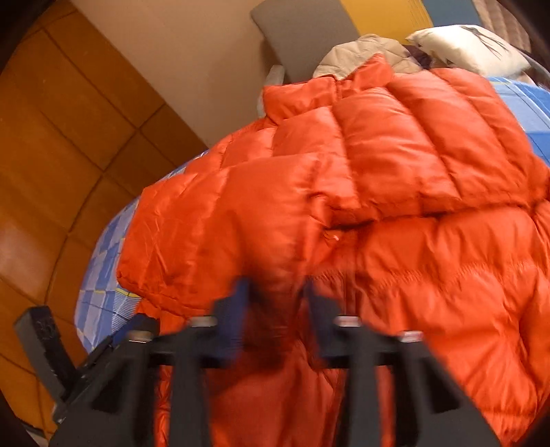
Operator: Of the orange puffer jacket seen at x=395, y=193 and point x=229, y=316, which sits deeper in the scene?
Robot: orange puffer jacket seen at x=395, y=193
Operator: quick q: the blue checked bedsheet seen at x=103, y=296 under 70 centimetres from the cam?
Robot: yes
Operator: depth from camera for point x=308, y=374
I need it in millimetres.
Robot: 104
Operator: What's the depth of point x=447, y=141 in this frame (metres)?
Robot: 0.102
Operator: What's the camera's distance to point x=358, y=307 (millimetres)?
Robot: 117
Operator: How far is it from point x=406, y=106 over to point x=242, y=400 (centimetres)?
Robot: 25.3
